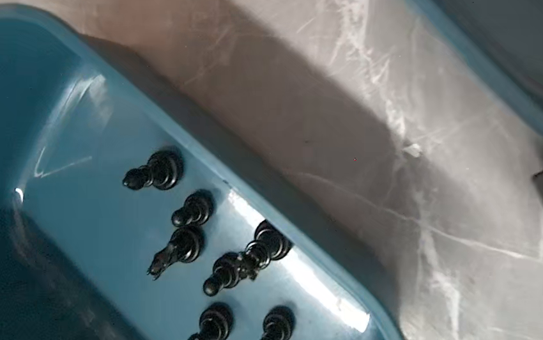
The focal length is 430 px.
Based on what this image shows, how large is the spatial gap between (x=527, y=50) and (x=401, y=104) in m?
0.057

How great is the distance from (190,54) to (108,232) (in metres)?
0.109

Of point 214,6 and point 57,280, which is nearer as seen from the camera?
point 214,6

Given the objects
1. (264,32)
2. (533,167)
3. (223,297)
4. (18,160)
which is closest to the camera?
(533,167)

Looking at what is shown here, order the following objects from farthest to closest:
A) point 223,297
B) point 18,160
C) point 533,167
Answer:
point 18,160 > point 223,297 > point 533,167

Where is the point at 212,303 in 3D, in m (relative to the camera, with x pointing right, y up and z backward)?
(-0.030, -0.066, -0.245)

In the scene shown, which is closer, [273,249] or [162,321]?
[273,249]

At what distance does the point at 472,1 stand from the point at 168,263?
0.589 feet

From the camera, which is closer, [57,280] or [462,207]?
[462,207]

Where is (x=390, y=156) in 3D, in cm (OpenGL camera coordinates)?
(5.8, 0.7, -20.2)

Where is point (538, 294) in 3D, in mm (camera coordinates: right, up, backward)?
(120, -52, -189)

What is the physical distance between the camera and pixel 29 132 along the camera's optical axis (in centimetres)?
25.9

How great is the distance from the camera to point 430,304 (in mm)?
207

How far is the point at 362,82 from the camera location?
200mm

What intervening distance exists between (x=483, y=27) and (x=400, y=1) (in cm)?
3.9

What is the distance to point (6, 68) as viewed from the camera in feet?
0.718

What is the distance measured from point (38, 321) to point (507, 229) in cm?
24.8

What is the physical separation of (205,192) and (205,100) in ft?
0.151

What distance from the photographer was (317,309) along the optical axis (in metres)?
0.224

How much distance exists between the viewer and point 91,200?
263 mm

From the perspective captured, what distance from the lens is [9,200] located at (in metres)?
0.276

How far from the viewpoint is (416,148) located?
7.76 inches

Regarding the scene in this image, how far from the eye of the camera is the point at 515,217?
18.7cm
